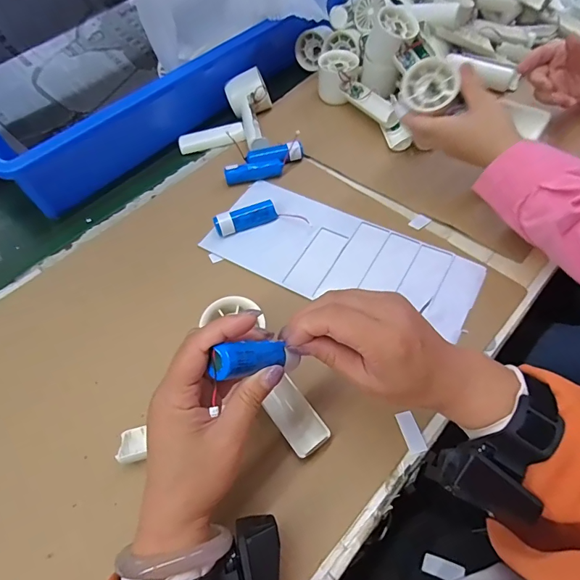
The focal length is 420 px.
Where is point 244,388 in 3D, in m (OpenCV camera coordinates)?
(-0.030, 0.064, 0.274)

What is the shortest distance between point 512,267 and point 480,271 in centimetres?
4.0

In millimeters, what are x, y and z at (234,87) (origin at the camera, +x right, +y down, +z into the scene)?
(-79, -287, 597)

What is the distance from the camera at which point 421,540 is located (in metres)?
0.404

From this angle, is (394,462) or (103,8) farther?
(103,8)

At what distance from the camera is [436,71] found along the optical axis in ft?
1.471

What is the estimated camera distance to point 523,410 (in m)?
0.286

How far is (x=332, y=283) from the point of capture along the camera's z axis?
1.490 ft

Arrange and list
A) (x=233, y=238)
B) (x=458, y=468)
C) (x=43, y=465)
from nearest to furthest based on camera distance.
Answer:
1. (x=458, y=468)
2. (x=43, y=465)
3. (x=233, y=238)

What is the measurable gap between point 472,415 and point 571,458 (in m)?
0.070

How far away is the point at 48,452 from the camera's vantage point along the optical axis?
0.364m

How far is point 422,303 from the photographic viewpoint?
17.05 inches

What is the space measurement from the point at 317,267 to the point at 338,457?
0.200 meters

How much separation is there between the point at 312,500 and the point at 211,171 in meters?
0.406

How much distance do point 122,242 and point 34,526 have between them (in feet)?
0.976

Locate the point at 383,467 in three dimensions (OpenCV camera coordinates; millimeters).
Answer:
(78, 149, 352)

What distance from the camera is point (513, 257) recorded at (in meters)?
0.463

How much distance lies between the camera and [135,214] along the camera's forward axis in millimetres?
529

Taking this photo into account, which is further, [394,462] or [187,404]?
[394,462]

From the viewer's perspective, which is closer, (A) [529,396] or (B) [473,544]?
(A) [529,396]

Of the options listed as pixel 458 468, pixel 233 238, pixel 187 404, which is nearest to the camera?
pixel 187 404

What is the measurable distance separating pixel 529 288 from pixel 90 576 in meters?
0.468

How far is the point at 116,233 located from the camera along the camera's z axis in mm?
512
